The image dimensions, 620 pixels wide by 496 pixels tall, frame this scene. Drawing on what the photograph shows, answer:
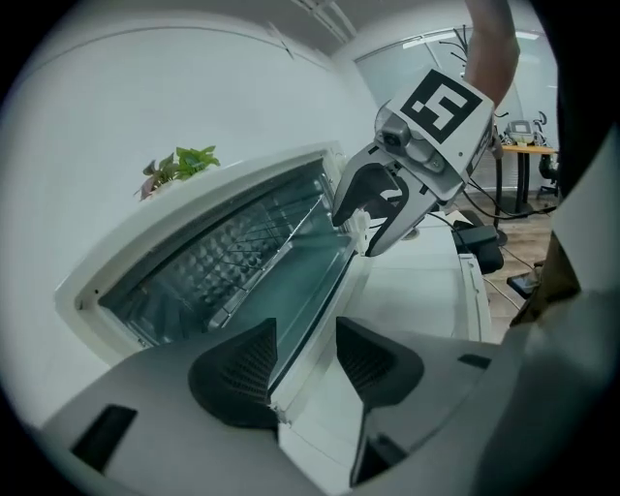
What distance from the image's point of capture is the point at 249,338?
67 millimetres

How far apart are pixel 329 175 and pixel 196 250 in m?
0.322

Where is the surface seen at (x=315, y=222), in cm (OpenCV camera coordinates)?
(1.5, -5.7, 32.8)

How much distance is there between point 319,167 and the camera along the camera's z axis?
0.792 feet

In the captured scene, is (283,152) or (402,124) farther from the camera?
(283,152)

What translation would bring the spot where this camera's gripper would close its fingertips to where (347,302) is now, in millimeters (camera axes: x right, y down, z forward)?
(57, 39, 123)

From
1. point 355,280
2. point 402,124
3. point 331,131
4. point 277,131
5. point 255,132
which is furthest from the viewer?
point 331,131

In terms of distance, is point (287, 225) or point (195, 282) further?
point (287, 225)

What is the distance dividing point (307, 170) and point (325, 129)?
3.408ft

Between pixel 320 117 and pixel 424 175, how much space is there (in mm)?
1182

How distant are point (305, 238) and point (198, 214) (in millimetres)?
293

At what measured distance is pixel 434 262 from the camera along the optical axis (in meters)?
0.238

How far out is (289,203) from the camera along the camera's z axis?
13.29 inches

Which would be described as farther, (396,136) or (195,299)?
(195,299)

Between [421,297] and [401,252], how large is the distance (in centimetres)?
12.6

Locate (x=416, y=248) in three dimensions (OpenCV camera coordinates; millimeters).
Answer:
(243, 2, 289)

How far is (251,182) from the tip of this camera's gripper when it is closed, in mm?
134

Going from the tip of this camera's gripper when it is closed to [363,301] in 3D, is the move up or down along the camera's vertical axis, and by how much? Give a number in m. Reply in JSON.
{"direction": "down", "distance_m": 0.043}

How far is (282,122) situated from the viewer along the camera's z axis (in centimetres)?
65.5

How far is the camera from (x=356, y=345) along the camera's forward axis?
0.225 feet

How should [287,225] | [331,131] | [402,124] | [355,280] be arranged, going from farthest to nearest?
1. [331,131]
2. [287,225]
3. [355,280]
4. [402,124]

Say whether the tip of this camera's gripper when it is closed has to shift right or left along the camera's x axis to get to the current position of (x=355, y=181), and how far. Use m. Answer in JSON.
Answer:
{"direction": "right", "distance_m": 0.048}

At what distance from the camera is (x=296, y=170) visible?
0.202 metres

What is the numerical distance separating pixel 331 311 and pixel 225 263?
0.899 ft

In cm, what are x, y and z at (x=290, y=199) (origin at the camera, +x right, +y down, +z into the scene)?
(-4.3, -11.2, 32.6)

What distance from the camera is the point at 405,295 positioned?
21.7 cm

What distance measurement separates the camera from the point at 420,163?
0.355ft
